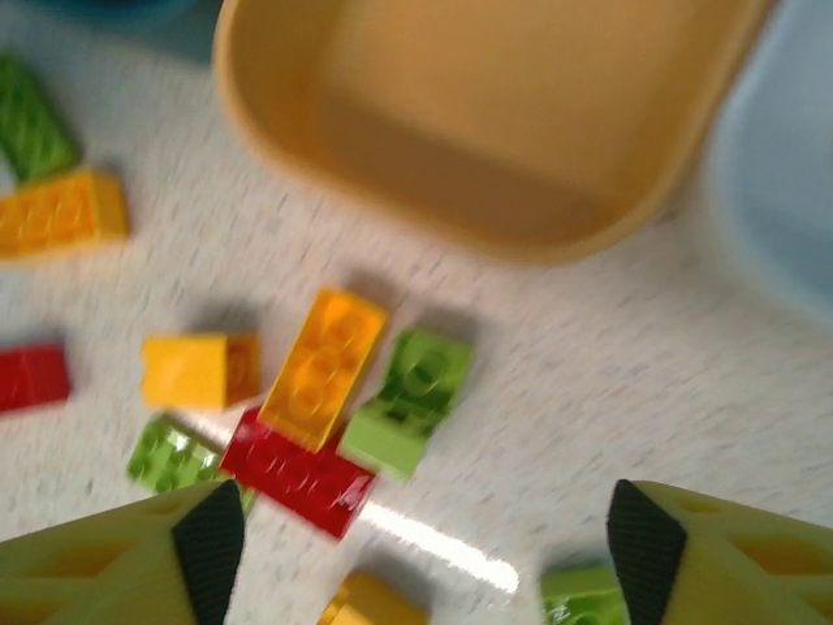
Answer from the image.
If the small lime-green plastic brick at pixel (39, 149) were slid straight up to the top edge of the photo, would it still be in the left half?
Answer:
yes
Swiping the yellow brick at pixel (73, 211) away from the gripper: left or right, from the camera's view?
Answer:
left
